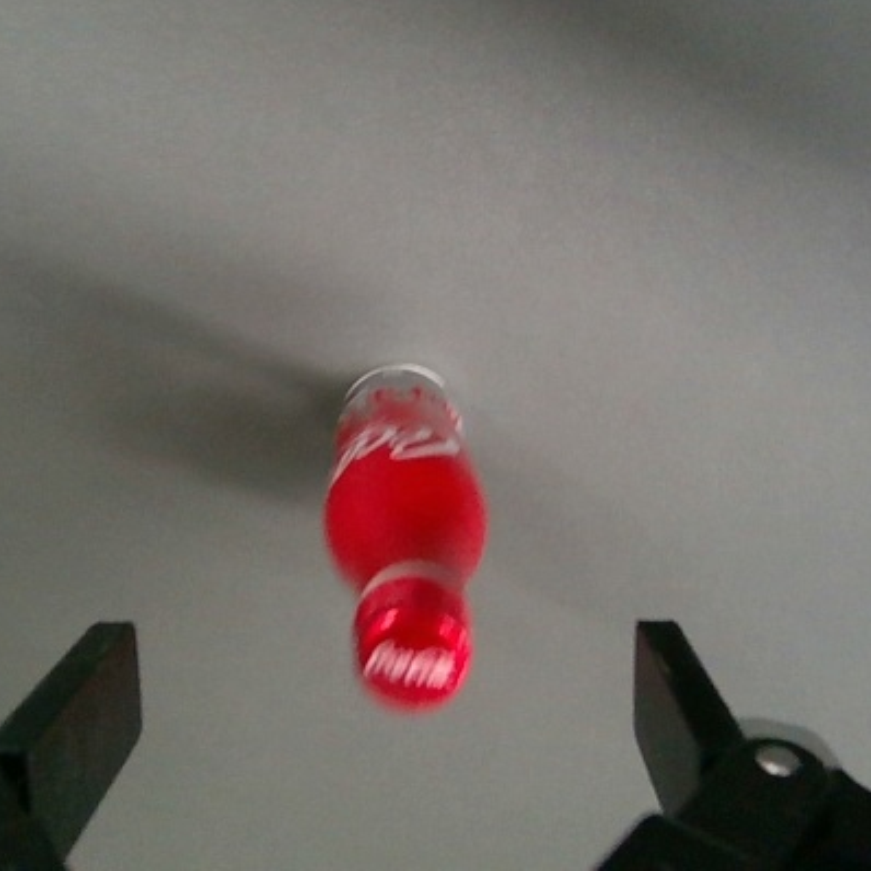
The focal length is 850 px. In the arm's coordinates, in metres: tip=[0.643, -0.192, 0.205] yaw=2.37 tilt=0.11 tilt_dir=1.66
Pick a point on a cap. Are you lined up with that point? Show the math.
Cap: pixel (412, 618)
Spot straight below the gripper: (371, 463)
Offset right in the image: about 0.008 m
Offset up in the image: about -0.012 m
Image right, in the arm's axes = (cos(yaw), sin(yaw)) = (cos(2.37), sin(2.37)) = (-0.717, 0.697)
Image up, in the arm's axes = (-sin(yaw), cos(yaw)) = (-0.697, -0.717)
Move = offset right * image right + offset up * image up = 0.008 * (-0.717, 0.697) + (-0.012) * (-0.697, -0.717) = (0.003, 0.014) m
Target = tip + move = (0.643, -0.192) + (0.003, 0.014) = (0.646, -0.178) m
Length of the move = sqrt(0.003^2 + 0.014^2) = 0.014 m
Lined up (within 0.02 m)? 0.014 < 0.02, so yes
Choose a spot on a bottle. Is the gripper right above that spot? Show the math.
Bottle: pixel (403, 515)
Spot straight below the gripper: (371, 463)
Offset right in the image: about 0.008 m
Offset up in the image: about -0.006 m
Image right, in the arm's axes = (cos(yaw), sin(yaw)) = (cos(2.37), sin(2.37)) = (-0.717, 0.697)
Image up, in the arm's axes = (-sin(yaw), cos(yaw)) = (-0.697, -0.717)
Move = offset right * image right + offset up * image up = 0.008 * (-0.717, 0.697) + (-0.006) * (-0.697, -0.717) = (-0.002, 0.010) m
Target = tip + move = (0.643, -0.192) + (-0.002, 0.010) = (0.641, -0.182) m
Length of the move = sqrt((-0.002)^2 + 0.010^2) = 0.010 m
Lined up (within 0.02 m)? 0.010 < 0.02, so yes
